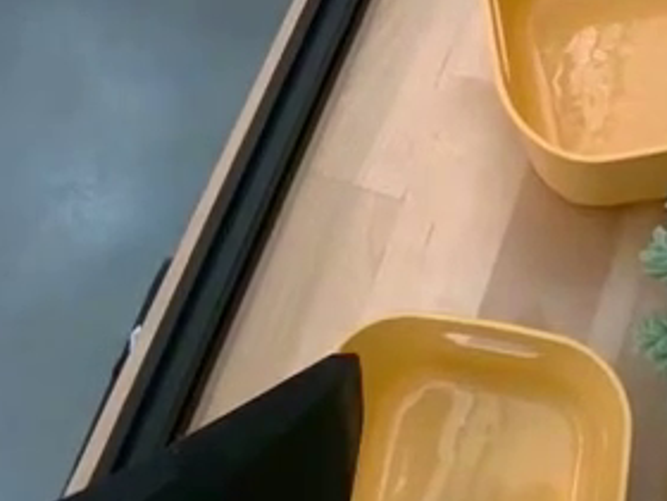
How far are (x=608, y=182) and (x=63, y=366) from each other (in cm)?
120.2

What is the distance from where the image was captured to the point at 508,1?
0.335 metres

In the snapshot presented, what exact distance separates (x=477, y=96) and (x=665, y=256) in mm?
162

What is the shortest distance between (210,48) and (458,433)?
127.6cm

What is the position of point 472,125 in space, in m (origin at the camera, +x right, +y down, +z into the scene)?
(0.063, -0.056, 0.344)

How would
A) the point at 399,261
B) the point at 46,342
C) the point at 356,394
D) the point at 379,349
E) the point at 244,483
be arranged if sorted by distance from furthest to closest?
the point at 46,342, the point at 399,261, the point at 379,349, the point at 356,394, the point at 244,483

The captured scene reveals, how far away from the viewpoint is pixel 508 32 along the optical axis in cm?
33.5

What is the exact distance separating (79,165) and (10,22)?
0.349m

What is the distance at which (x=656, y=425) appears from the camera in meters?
0.282

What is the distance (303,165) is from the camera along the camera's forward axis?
357 mm

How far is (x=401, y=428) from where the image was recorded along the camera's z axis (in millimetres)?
305

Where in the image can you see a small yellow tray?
(494,449)

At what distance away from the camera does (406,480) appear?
11.75 inches

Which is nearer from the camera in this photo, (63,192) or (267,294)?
(267,294)

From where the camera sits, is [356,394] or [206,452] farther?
[356,394]

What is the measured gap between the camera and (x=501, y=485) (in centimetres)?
28.9

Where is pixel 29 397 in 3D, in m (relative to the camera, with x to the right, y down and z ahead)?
(-0.464, 0.231, 1.332)

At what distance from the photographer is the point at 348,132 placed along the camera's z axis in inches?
14.07
